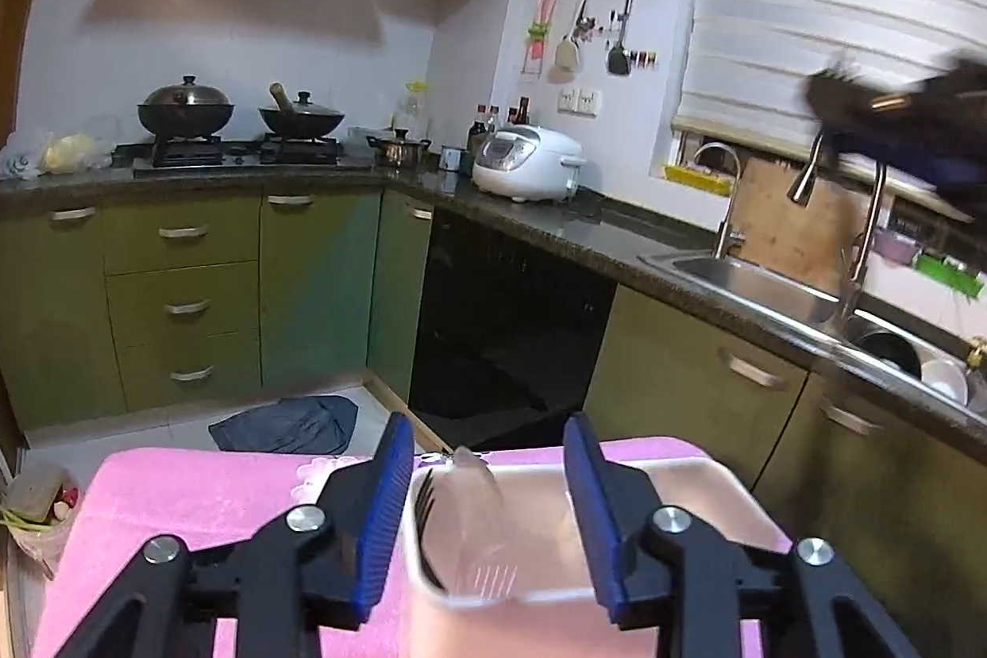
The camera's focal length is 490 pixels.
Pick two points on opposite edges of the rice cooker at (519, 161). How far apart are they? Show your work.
True span ≈ 30.5 cm
Opposite edges: (477, 150), (579, 178)
Apparent span = √((579 − 477)² + (178 − 150)²) = 106 px
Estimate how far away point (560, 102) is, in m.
1.622
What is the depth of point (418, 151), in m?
1.757
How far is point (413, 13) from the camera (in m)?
1.849
